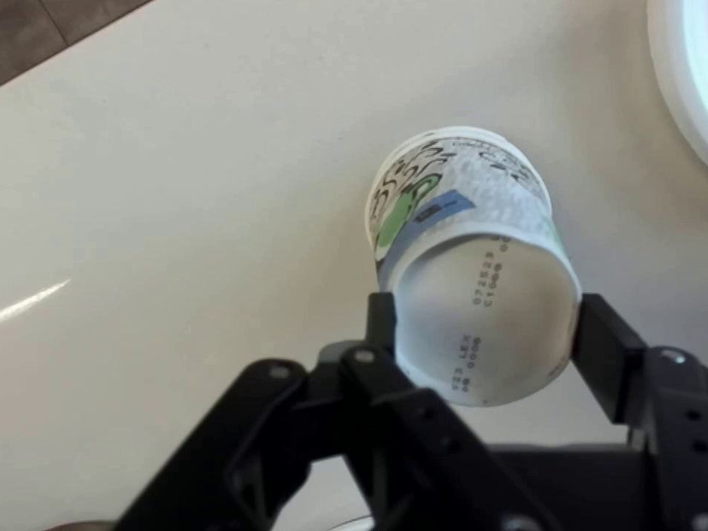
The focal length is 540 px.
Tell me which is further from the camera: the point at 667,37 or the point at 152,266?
the point at 152,266

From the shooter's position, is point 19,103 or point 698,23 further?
point 19,103

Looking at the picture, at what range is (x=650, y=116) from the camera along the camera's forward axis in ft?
0.870

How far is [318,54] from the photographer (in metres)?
0.269

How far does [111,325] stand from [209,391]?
0.235 ft

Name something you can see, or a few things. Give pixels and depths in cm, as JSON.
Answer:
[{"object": "top cup", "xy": [483, 302], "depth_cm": 15.7}]

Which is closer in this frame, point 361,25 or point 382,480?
point 382,480

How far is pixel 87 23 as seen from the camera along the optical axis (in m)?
1.038

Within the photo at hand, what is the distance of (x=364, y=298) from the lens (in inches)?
12.44

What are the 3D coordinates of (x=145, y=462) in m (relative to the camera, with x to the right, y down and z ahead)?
(-0.141, 0.134, 0.375)

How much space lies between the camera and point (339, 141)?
0.284 metres

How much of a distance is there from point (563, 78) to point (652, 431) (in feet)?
0.711

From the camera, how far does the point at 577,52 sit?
25.8cm

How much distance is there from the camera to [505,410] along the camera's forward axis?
0.337 metres

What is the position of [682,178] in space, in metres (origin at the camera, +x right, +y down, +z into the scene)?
(0.172, -0.045, 0.275)

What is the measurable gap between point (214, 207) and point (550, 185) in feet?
0.599

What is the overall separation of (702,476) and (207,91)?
0.267 metres

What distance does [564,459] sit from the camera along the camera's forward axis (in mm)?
91
